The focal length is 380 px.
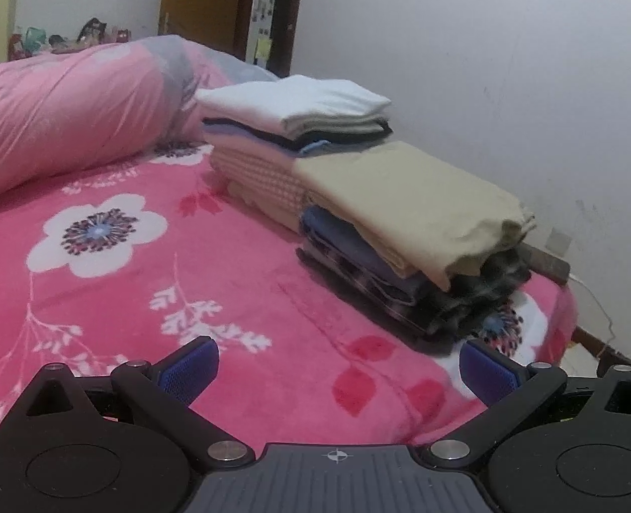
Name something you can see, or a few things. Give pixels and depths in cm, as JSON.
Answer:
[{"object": "pink flowered bed", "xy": [237, 305], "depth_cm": 43.6}, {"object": "beige garment", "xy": [408, 203], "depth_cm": 40.0}, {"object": "rolled pink quilt", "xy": [51, 117], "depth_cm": 56.3}, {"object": "white garment", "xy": [297, 97], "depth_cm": 54.3}]

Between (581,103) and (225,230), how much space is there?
1.225 m

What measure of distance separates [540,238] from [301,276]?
1144 millimetres

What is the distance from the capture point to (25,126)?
0.523 m

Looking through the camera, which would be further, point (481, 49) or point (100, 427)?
point (481, 49)

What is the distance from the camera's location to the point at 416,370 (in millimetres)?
361

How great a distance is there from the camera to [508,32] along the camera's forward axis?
110.0 cm

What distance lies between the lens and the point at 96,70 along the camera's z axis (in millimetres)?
636

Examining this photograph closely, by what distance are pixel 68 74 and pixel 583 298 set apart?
1703 millimetres

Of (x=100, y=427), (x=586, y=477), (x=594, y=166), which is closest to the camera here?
(x=586, y=477)

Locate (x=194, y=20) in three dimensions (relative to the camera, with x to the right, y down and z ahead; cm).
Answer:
(-84.0, -157.3, 208.6)

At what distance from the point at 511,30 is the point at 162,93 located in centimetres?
122.3

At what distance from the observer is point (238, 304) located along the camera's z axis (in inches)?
17.27

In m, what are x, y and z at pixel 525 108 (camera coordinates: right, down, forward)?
(0.764, -0.549, 1.157)

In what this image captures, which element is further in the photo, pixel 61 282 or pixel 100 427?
pixel 61 282

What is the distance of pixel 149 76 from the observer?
73.4 cm

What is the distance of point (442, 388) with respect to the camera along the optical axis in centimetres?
34.8

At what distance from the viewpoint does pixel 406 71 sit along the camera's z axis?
150.4cm
